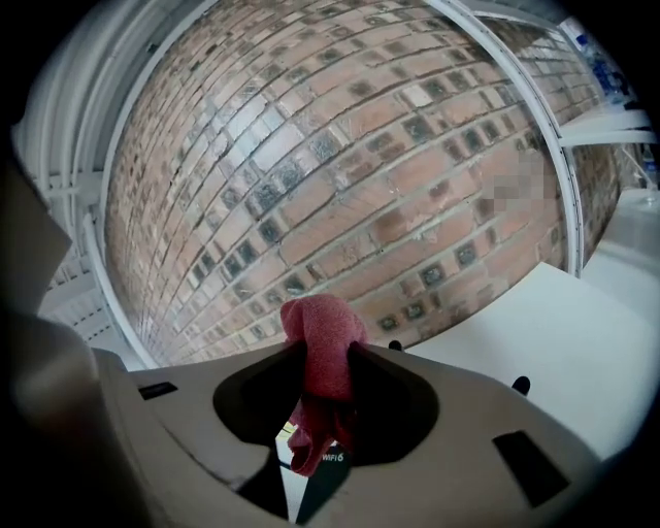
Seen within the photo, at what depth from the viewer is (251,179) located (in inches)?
11.24

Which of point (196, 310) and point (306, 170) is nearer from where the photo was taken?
point (306, 170)

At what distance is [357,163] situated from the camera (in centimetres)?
24.5

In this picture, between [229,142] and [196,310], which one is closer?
[229,142]

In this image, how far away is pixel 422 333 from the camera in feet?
1.051

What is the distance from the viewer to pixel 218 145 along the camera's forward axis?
271 millimetres

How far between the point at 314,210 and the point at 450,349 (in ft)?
1.316

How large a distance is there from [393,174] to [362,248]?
0.473 feet

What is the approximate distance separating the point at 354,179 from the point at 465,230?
23.4 centimetres

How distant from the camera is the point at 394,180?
24.3 cm

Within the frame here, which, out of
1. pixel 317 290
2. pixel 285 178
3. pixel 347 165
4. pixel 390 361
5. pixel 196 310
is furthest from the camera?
pixel 196 310

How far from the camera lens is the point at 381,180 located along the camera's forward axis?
247 millimetres

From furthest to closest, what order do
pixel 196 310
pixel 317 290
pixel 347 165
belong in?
1. pixel 196 310
2. pixel 317 290
3. pixel 347 165

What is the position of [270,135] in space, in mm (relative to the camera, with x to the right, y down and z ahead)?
(-120, -259, 250)

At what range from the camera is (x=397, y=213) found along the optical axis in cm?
25.9

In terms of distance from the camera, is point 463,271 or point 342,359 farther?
point 463,271

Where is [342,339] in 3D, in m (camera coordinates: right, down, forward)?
(0.008, 0.048, 0.092)

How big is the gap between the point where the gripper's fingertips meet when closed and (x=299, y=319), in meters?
0.020

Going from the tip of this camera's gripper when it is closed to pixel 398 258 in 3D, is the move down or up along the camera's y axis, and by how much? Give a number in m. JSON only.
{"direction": "up", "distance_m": 0.064}

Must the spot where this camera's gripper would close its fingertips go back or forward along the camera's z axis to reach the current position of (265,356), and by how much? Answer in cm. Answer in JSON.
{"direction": "back", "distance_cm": 3.4}

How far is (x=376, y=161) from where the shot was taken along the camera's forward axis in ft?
0.779

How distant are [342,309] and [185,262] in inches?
22.21

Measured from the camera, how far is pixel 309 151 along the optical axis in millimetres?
251

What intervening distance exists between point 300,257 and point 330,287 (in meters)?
0.088

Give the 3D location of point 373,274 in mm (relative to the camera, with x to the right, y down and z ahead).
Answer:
(86, 22, 300)

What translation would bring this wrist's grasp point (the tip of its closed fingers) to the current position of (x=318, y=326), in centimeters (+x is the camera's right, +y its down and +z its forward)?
(-0.1, -1.2, -0.9)

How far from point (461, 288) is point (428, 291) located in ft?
0.259
